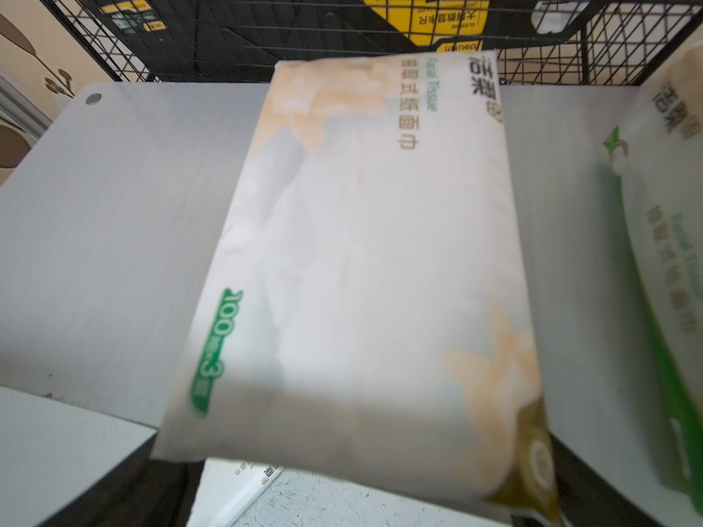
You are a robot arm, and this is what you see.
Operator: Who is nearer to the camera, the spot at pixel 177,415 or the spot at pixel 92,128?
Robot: The spot at pixel 177,415
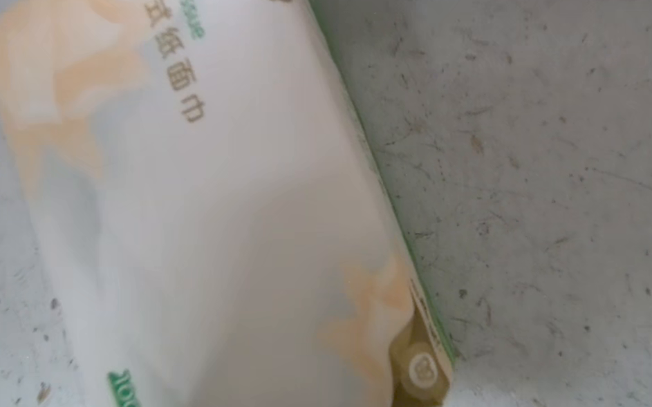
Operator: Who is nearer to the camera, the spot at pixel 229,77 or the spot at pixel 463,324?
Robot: The spot at pixel 229,77
